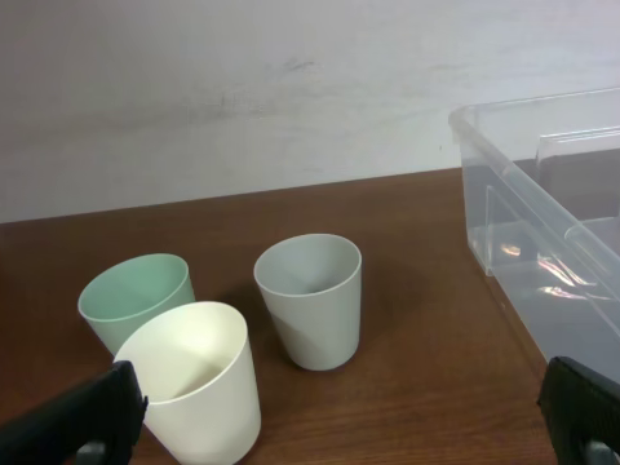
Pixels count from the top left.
Camera distance of the teal cup in centimeters? Just the number. -> 33.7
